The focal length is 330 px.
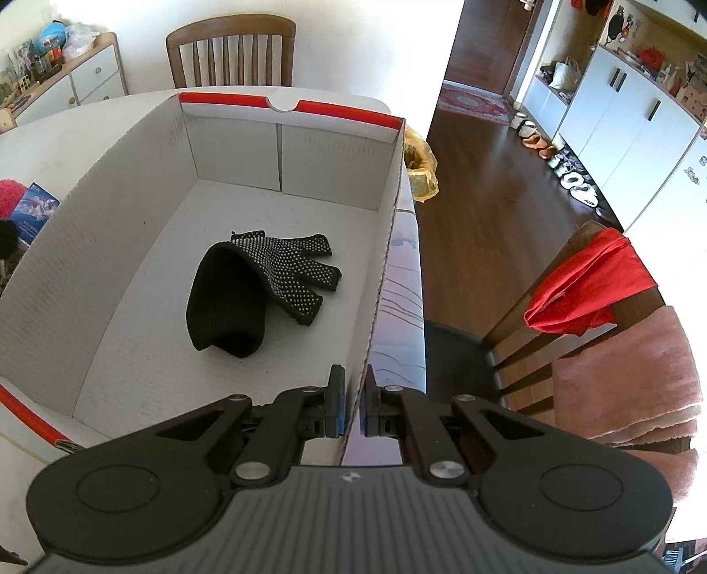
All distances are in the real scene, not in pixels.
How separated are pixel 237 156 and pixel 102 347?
9.00 inches

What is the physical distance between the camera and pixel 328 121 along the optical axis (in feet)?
0.826

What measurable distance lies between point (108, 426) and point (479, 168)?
92.61 inches

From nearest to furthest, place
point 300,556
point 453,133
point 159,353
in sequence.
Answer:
point 300,556 < point 159,353 < point 453,133

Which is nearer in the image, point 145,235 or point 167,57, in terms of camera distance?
point 145,235

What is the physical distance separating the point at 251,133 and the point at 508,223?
1816mm

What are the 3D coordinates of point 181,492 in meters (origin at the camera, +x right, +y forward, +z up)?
(-0.031, 0.044, -0.036)

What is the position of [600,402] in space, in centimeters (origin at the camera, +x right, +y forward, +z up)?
(49.6, 48.9, -22.4)

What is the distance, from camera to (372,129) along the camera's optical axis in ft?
0.843

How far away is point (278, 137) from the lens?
10.72 inches

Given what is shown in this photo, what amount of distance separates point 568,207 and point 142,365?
2612 mm

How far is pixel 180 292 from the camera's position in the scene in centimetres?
25.8

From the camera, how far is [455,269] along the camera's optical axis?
1.512 meters

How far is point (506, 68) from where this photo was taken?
2889mm

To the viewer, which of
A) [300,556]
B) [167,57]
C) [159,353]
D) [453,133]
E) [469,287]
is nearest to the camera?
[300,556]

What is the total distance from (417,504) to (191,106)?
33.6cm

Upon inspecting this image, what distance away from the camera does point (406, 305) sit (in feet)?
0.887

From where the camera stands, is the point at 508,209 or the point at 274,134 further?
the point at 508,209

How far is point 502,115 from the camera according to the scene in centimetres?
276.5

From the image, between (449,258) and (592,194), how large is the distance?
1696 mm

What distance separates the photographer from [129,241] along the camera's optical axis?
23.9cm

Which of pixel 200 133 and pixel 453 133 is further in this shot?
pixel 453 133

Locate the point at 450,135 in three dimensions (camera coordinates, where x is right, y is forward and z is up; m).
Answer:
(0.739, 2.239, 1.220)
